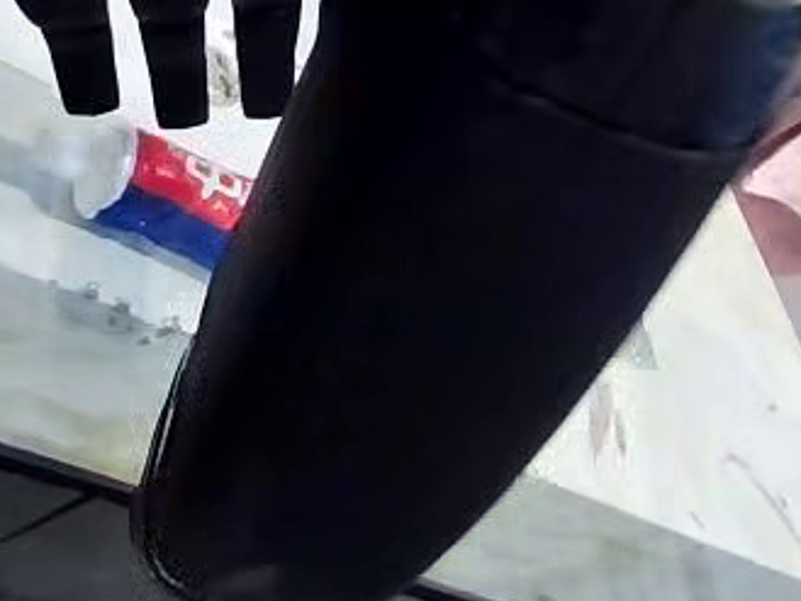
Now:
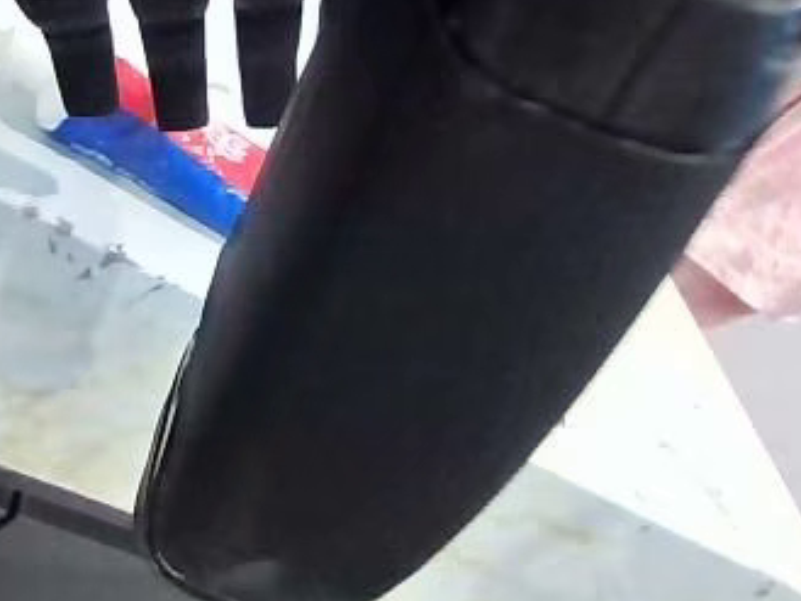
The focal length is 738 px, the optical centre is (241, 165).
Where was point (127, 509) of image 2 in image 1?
hidden
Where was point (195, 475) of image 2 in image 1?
on the gripper
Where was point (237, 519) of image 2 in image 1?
on the gripper
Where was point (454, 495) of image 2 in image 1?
on the gripper
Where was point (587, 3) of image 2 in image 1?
on the gripper
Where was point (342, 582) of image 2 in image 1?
on the gripper
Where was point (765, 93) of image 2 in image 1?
on the gripper
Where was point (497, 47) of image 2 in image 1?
on the gripper
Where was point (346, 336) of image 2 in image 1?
on the gripper
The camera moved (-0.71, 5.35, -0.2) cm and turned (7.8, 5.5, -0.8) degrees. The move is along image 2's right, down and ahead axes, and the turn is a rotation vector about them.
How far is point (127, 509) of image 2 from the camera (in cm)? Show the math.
In image 1: hidden, so can't triangulate
Depth: about 30.4 cm
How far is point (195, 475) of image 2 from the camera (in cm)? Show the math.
In image 1: it moves with the camera, so can't triangulate
Depth: about 8.1 cm
